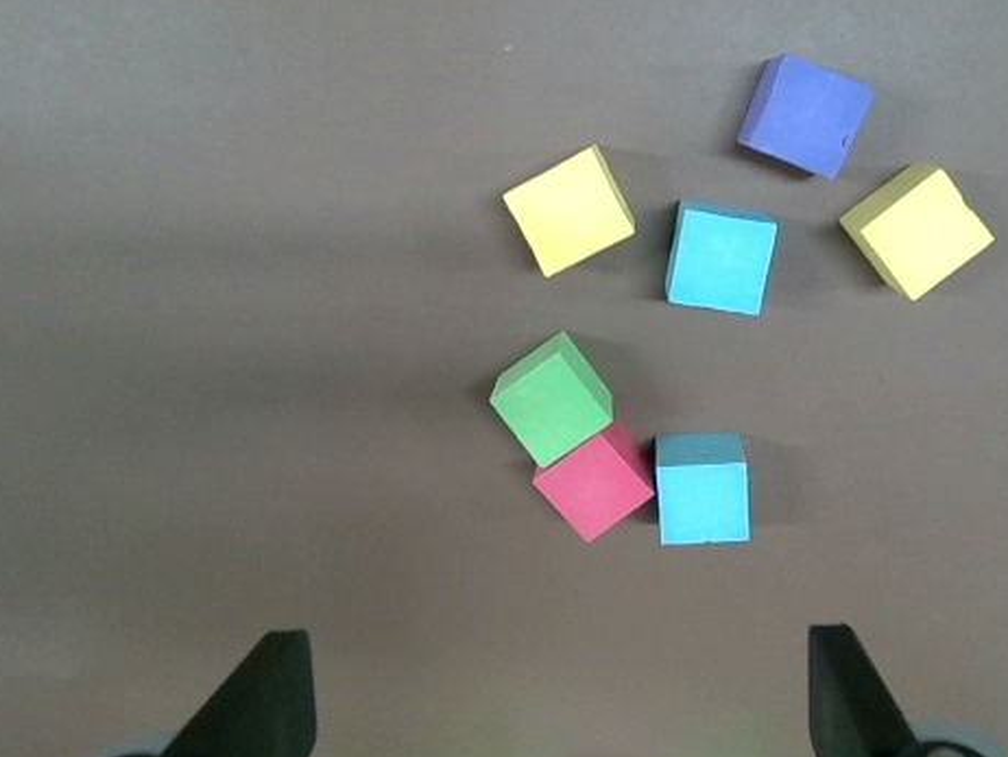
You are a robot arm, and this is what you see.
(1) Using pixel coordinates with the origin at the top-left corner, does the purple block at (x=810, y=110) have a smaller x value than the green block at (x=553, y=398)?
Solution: no
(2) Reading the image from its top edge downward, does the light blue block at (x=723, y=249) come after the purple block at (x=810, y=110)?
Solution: yes
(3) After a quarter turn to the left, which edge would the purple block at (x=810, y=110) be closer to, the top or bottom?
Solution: top
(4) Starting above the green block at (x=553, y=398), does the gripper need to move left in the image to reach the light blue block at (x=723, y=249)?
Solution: no
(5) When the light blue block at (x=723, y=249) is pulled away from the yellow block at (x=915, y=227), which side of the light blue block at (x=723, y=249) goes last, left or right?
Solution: right
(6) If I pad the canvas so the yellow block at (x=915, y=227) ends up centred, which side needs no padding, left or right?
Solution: left
